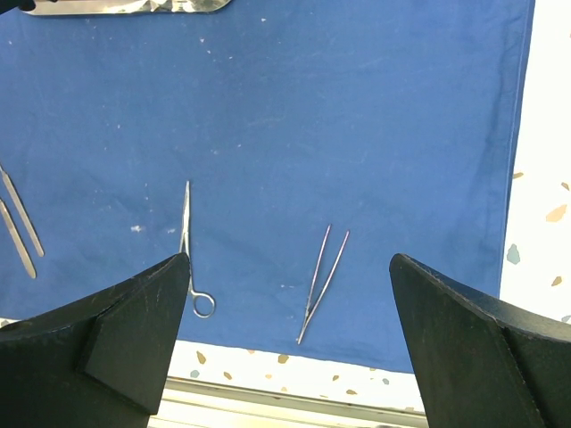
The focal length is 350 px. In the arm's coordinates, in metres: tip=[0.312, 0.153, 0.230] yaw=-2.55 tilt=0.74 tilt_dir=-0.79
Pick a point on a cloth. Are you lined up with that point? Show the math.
Cloth: pixel (363, 116)
Where the gripper would land if lowered straight down: (327, 206)
Gap right in the picture: about 0.033 m
Gap up in the picture: about 0.087 m
Picture right, in the arm's axes = (cos(yaw), sin(yaw)) = (cos(-2.55), sin(-2.55)) = (-0.830, -0.558)
Picture up, in the arm's axes = (-sin(yaw), cos(yaw)) = (0.558, -0.830)
Move = gap right * picture right + gap up * picture up = 0.033 * (-0.830, -0.558) + 0.087 * (0.558, -0.830) = (0.021, -0.091) m
New position = tip + move = (0.312, 0.153) + (0.021, -0.091) = (0.333, 0.062) m
Distance to move = sqrt(0.021^2 + (-0.091)^2) = 0.093 m
Lined up (within 0.02 m)? 0.093 >= 0.02, so no
